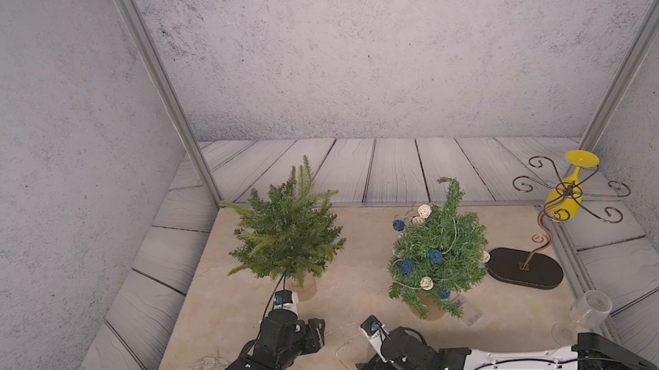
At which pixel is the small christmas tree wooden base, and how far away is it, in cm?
(426, 305), 83.5 cm
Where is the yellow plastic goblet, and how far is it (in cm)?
(564, 200), 84.0 cm
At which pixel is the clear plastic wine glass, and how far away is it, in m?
(592, 307), 0.775 m
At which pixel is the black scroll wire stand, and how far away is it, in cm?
(569, 196), 82.2 cm
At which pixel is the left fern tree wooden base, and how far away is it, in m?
(290, 231), 0.722 m
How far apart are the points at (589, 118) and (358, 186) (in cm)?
72.6
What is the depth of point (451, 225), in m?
0.741
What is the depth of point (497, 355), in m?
0.560
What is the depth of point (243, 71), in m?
0.926
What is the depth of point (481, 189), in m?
1.236
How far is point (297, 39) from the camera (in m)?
0.871
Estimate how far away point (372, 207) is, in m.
1.275
